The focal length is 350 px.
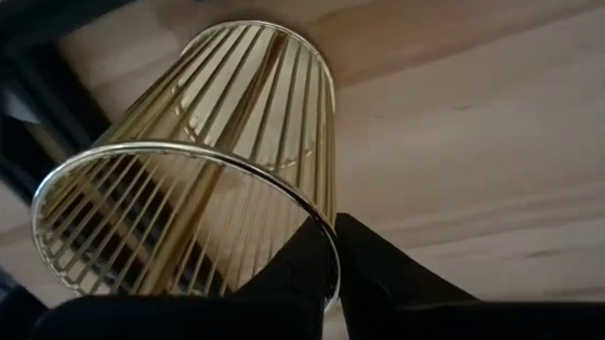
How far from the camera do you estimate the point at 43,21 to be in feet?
0.47

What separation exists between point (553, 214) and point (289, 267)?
185 millimetres

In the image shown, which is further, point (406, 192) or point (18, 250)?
point (18, 250)

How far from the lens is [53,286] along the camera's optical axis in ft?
0.97

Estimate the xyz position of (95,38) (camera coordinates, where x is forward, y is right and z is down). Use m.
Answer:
(0.165, -0.098, -0.062)

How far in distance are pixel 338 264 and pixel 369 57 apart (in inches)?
4.01

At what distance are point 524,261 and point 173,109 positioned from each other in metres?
0.22

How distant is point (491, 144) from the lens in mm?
171

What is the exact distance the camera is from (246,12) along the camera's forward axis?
0.494ft

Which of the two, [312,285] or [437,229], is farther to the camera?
[437,229]

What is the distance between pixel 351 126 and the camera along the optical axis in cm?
17.6

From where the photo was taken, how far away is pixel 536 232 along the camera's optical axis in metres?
0.20

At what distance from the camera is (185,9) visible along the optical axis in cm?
15.3

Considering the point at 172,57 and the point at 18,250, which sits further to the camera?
the point at 18,250

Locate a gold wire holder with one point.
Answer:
[187, 191]

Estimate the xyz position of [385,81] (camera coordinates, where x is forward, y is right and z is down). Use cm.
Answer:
(16.0, 3.8, -4.0)

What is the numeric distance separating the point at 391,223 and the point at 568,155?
95 mm

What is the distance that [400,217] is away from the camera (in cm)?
20.5
